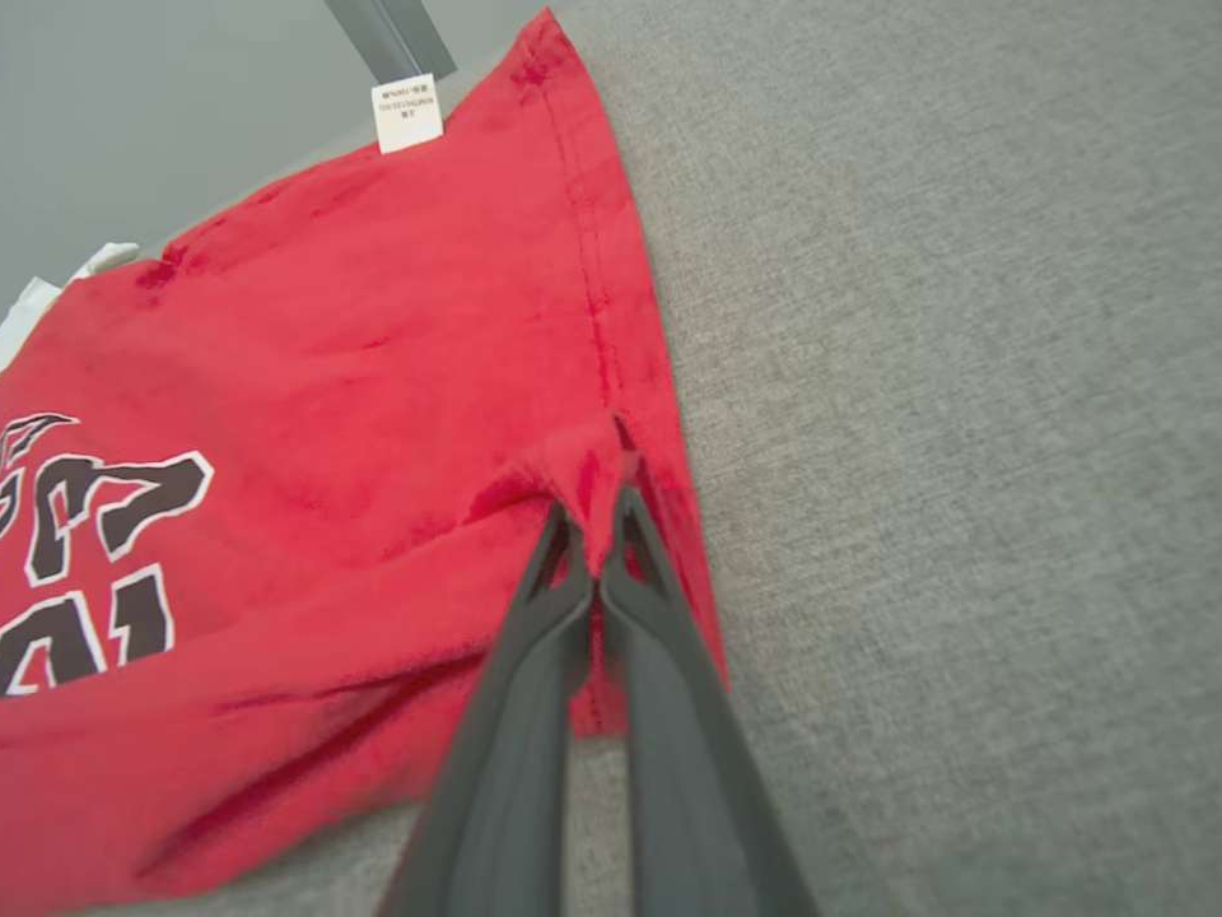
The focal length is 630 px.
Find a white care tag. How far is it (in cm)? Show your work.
Pixel: (406, 97)
Opposite edges: (376, 120), (438, 106)
Span in the image = sqrt((438 - 376)^2 + (120 - 106)^2) = 64 px
True span: about 2.6 cm
Depth = focal length * true span / span in the image = 630 * 2.6 / 64 = 25.6 cm
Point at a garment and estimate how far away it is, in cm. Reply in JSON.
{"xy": [163, 564], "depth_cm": 16.0}
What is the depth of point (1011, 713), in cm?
9.5
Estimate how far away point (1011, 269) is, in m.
0.128
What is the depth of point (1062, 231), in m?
0.128
